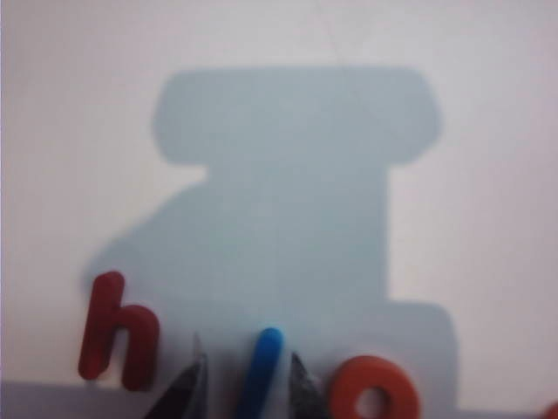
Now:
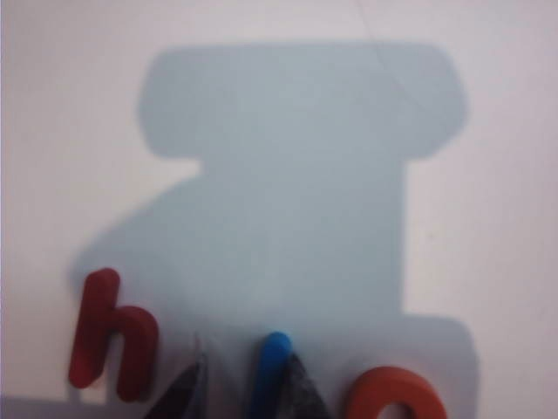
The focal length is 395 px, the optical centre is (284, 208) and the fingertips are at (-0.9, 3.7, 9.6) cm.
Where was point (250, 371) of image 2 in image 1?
[244, 364]
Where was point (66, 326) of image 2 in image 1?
[76, 324]
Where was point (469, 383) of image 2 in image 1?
[448, 366]
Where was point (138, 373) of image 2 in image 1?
[141, 365]
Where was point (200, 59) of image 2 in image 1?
[204, 81]
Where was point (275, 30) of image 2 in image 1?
[265, 57]
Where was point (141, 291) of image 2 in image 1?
[144, 292]
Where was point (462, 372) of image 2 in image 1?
[440, 356]
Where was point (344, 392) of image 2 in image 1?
[327, 380]
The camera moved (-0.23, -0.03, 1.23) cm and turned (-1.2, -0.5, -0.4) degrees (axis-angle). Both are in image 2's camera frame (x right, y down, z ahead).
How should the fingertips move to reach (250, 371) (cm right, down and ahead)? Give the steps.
Same point in image 1: (244, 364)
Lens distortion: small
Corrected for the turn = (244, 364) rotated by (1.2, 0.5, 0.4) degrees = (247, 354)
Disparity in y = 354 - 371 = -17 px
Pixels from centre = 354 - 208 = 146 px
Depth = (focal length * move down - pixels from centre * move ahead) / disparity = (395 * (-0.03) - 146 * 1.23) / (-17) = (-11.85 - 179.58) / (-17) = -191.43 / (-17) = 11.3 cm
Right of the camera = (x - centre x) * depth / focal length = (250 - 284) * 11.3 / 395 = -1.0 cm
Down from the camera = (y - centre y) * depth / focal length = (371 - 208) * 11.3 / 395 = 4.7 cm
Offset = (right, down, depth) - fingertips = (-1.0, 4.7, 11.3) - (-0.9, 3.7, 9.6) = (-0.1, 1.0, 1.7) cm
Would closing now pinch that exact spot? maybe
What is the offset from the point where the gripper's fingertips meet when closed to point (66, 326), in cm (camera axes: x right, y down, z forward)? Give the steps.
Same point in image 1: (76, 324)
Lens distortion: small
Corrected for the turn = (76, 324) rotated by (1.2, 0.5, 0.4) degrees = (81, 313)
Disparity in x = 81 - 66 = 15 px
Pixels from centre = 81 - 284 = -203 px
Depth = (focal length * move right - pixels from centre * move ahead) / disparity = (395 * (-0.23) - (-203) * 1.23) / 15 = (-90.85 - (-249.69)) / 15 = 158.84 / 15 = 10.6 cm
Right of the camera = (x - centre x) * depth / focal length = (66 - 284) * 10.6 / 395 = -5.9 cm
Down from the camera = (y - centre y) * depth / focal length = (326 - 208) * 10.6 / 395 = 3.2 cm
Offset = (right, down, depth) - fingertips = (-5.9, 3.2, 10.6) - (-0.9, 3.7, 9.6) = (-5.0, -0.5, 1.0) cm
Would closing now pinch that exact spot? maybe
